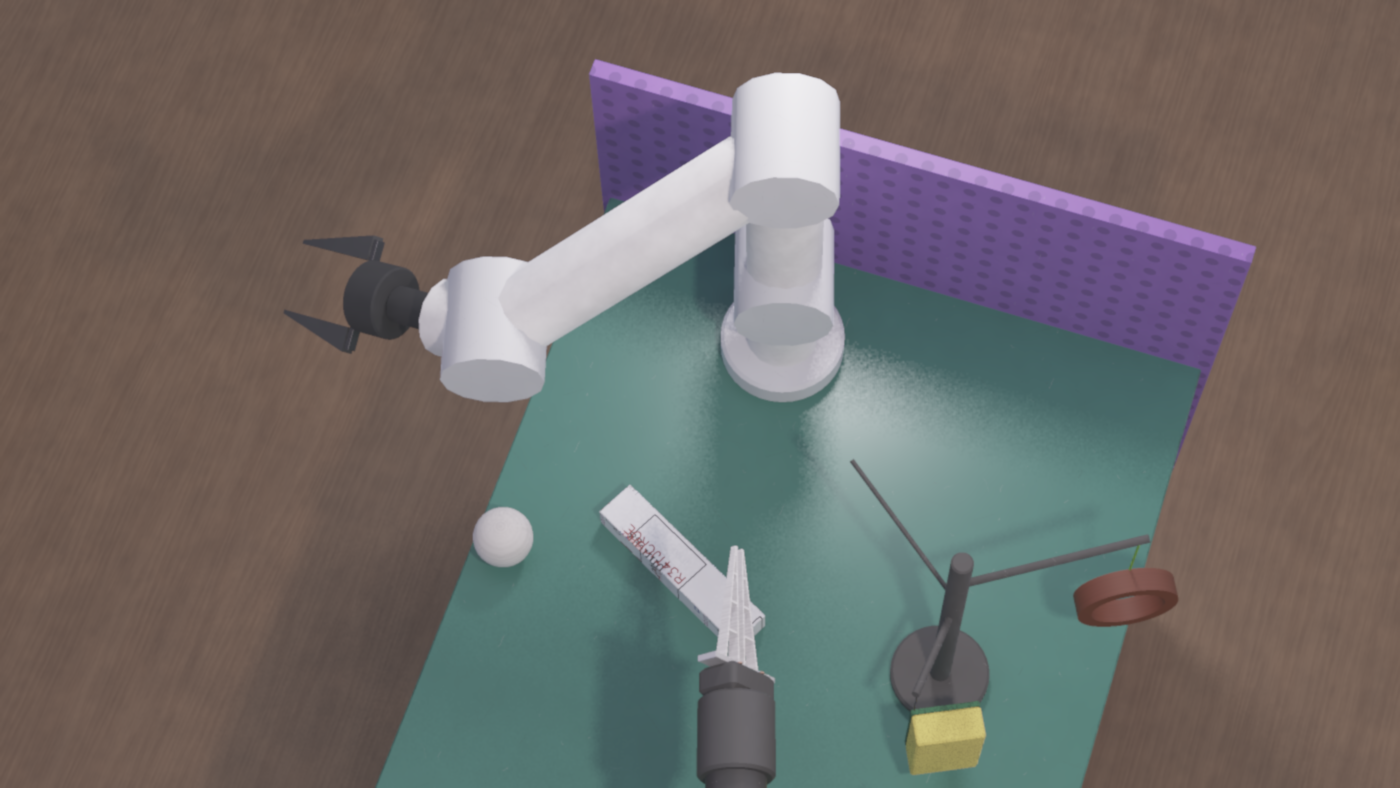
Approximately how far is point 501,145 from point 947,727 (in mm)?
1669

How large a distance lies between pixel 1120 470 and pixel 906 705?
0.377m

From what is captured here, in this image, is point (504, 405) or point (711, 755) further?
point (504, 405)

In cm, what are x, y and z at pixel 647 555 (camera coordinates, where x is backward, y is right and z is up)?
(-292.5, -5.8, -17.9)

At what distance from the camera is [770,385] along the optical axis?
3.008 meters

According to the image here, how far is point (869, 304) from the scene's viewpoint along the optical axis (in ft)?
10.127

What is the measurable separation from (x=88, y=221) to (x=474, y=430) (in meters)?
0.702

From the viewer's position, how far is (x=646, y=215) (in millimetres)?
2663

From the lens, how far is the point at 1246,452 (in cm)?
385.4

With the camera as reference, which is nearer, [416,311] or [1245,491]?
[416,311]

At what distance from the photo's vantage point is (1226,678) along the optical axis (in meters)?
3.713

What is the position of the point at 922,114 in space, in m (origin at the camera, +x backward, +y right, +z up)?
(-4.098, 0.346, 0.434)

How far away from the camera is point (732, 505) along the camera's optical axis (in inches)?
117.54

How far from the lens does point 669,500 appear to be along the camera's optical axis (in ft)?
9.807

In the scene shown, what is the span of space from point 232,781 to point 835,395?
1.161 meters

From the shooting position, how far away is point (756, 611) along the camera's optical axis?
114.01 inches

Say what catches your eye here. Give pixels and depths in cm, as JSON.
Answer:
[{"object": "ball", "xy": [503, 537], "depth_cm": 290.5}, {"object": "sponge", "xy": [944, 737], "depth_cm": 268.9}]

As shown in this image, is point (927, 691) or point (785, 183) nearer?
point (785, 183)
